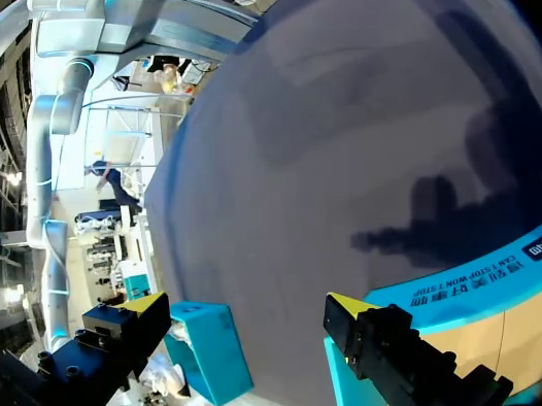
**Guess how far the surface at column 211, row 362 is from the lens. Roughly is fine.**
18 inches, roughly.

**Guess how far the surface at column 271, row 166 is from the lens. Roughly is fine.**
17 inches, roughly.

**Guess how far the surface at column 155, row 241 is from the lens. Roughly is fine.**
40 inches, roughly.

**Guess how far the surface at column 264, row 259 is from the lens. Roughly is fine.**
18 inches, roughly.

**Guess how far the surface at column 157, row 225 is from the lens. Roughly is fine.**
38 inches, roughly.

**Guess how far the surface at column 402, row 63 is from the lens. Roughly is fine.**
9 inches, roughly.

